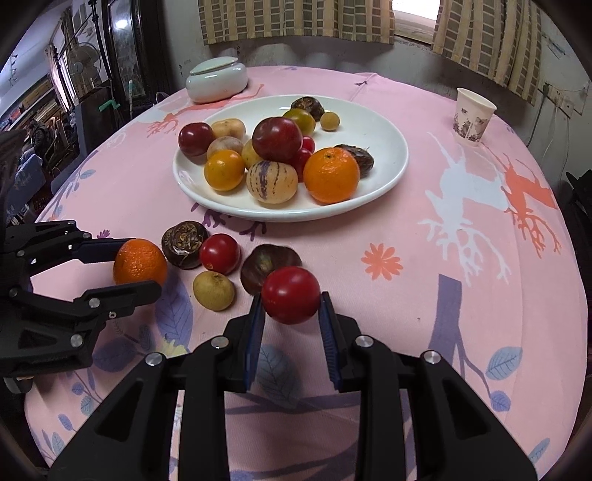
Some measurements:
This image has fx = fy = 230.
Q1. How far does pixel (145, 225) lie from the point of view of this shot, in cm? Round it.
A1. 20 cm.

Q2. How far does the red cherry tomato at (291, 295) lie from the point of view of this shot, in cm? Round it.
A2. 11 cm.

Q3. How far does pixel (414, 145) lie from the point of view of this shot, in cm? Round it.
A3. 26 cm.

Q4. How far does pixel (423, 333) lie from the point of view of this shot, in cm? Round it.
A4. 13 cm.

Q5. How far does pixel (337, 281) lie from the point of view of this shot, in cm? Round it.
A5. 16 cm.

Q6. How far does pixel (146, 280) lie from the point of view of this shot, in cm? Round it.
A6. 12 cm.

